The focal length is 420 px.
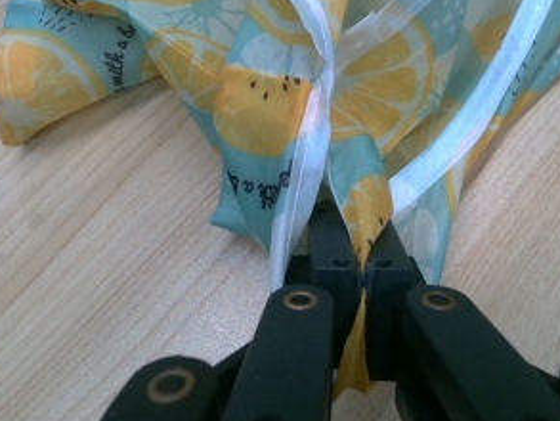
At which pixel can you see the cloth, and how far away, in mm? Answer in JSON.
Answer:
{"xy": [354, 96], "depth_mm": 108}

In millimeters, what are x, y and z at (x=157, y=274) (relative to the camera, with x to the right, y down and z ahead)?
(-36, 19, 125)

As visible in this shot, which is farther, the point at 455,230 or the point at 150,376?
the point at 455,230

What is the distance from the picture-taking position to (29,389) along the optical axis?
0.394 ft

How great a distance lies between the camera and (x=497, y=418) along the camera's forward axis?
0.046 metres

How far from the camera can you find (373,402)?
9.7 cm

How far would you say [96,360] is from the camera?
11.9 centimetres

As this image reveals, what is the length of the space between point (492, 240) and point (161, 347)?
3.84 inches

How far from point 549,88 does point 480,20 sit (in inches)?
1.11

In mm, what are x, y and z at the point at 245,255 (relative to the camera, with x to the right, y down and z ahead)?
(-10, 13, 122)

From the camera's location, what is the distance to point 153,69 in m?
0.146

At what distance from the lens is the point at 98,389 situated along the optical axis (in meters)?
0.117

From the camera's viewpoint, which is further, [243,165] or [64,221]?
[64,221]

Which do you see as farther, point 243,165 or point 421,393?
point 243,165

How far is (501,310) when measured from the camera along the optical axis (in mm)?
107

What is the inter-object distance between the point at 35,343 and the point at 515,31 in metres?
0.160

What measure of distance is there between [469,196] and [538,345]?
42 mm

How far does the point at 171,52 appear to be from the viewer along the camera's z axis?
4.67 inches
